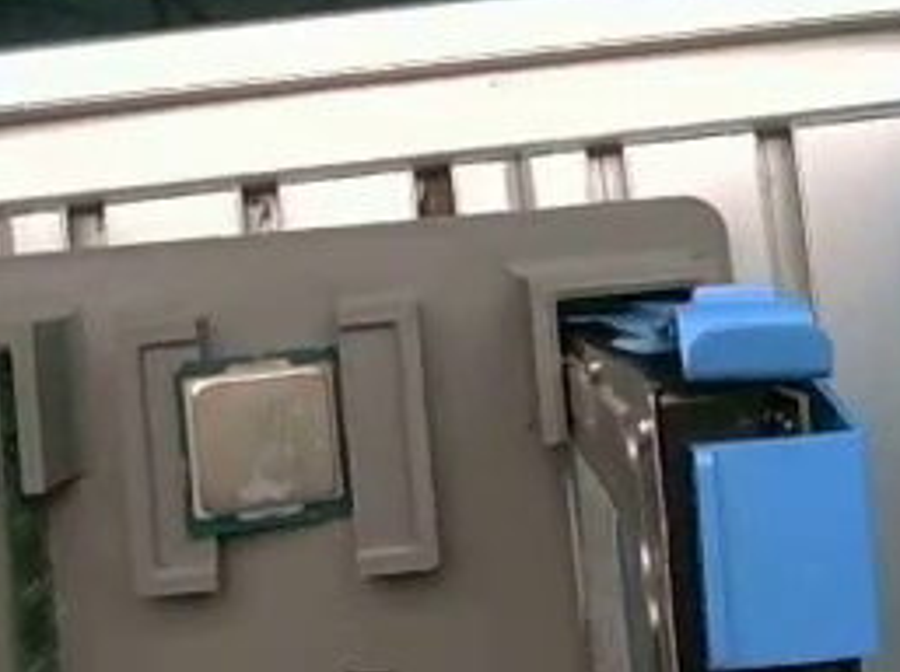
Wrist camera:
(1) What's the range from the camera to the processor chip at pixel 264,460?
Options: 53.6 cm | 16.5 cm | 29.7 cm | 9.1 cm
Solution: 29.7 cm
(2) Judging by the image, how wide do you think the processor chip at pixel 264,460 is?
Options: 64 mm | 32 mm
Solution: 32 mm
